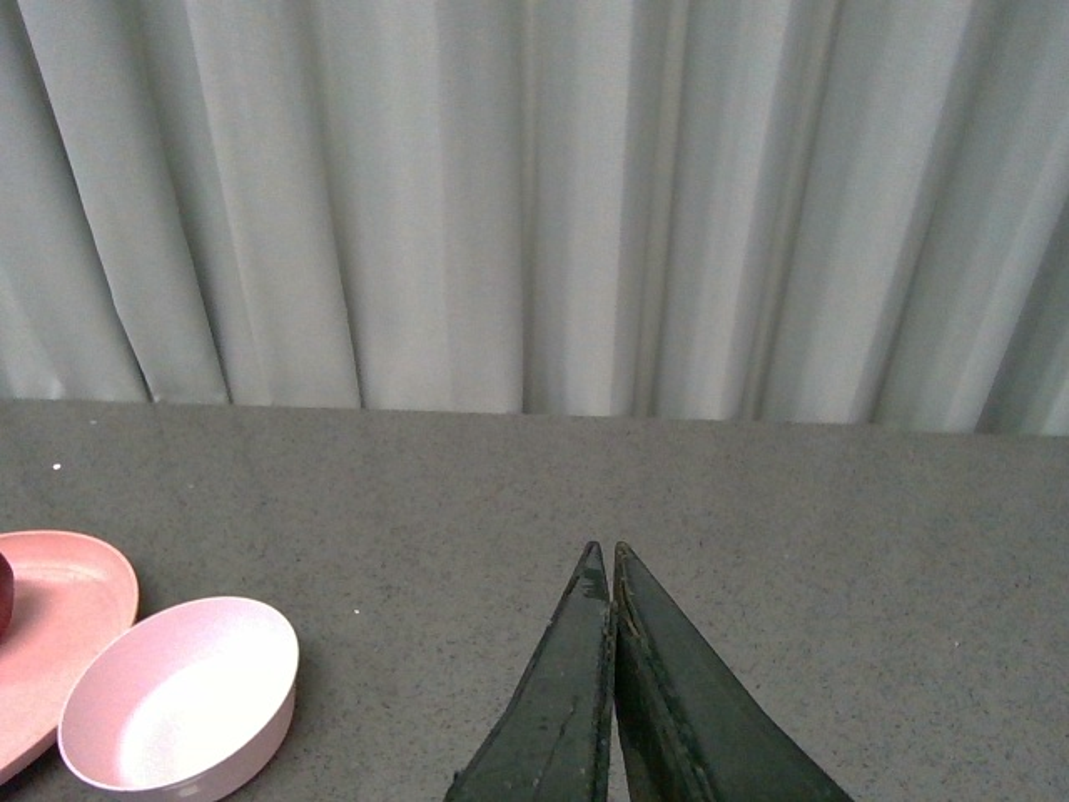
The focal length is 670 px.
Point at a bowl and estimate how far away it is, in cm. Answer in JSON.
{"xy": [181, 695], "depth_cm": 39.2}
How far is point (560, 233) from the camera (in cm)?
63.0
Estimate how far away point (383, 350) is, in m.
0.686
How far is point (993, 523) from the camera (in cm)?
56.0
